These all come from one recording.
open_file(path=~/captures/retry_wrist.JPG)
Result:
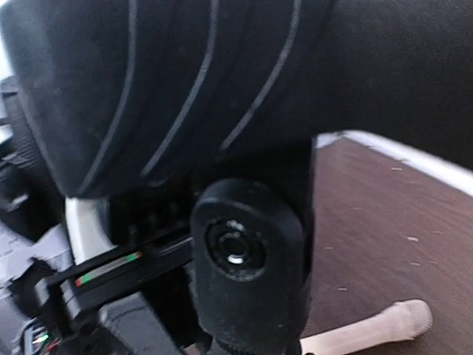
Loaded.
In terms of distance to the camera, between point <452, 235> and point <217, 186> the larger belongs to point <452, 235>.
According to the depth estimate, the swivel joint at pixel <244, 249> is 5 cm from the camera.
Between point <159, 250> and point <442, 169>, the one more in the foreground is point <159, 250>.
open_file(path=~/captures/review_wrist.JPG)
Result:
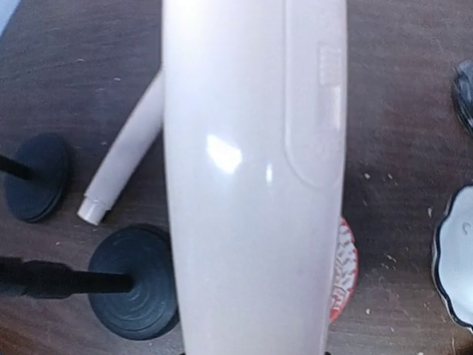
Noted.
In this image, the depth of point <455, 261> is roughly 24 cm.
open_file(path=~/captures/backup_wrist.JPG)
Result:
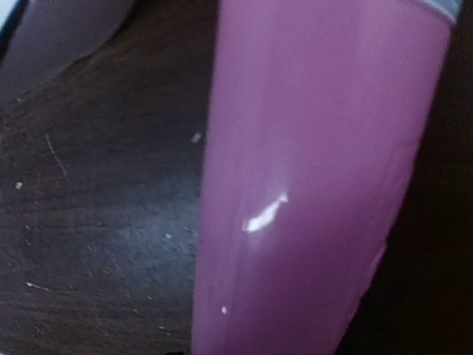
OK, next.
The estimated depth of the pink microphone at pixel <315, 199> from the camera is 5 cm.
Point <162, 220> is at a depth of 10 cm.
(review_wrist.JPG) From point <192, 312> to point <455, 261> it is 27 cm.
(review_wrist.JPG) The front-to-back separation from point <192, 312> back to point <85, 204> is 25 cm.
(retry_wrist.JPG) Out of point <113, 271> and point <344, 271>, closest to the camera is point <113, 271>.
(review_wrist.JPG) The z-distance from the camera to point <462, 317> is 20 cm.
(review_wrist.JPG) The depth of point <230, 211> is 5 cm.
